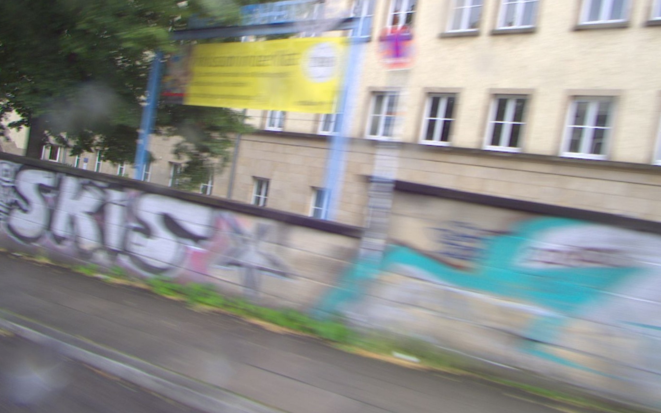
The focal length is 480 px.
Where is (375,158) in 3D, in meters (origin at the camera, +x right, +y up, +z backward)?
(1.68, 1.75, -18.00)

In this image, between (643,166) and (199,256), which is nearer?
(199,256)

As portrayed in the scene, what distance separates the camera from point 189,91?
26.4ft

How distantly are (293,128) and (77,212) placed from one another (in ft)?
46.3

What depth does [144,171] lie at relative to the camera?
8561 millimetres

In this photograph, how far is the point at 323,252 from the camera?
5.28 metres

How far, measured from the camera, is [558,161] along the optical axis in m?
14.2

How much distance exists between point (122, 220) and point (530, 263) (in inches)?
205

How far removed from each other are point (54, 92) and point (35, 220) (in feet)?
6.83

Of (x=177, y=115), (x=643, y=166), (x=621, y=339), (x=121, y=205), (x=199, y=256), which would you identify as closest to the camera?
(x=621, y=339)

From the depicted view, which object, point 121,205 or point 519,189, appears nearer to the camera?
point 121,205

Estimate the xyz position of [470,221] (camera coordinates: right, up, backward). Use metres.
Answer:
(1.36, -0.14, -4.66)

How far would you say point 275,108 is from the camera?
6925 mm

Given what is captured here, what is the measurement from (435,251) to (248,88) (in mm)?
4007

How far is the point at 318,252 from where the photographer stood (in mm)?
5312

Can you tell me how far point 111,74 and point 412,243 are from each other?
714cm

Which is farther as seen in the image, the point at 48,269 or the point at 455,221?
the point at 48,269

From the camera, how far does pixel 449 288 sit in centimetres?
471

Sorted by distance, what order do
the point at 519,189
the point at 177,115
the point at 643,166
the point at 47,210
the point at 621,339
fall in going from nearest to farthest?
1. the point at 621,339
2. the point at 47,210
3. the point at 177,115
4. the point at 643,166
5. the point at 519,189

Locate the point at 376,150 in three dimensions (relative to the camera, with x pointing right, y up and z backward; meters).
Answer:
(1.70, 2.03, -17.98)

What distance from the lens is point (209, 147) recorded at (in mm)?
9998

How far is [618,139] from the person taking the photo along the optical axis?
44.6 ft

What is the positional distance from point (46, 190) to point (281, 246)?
4257mm
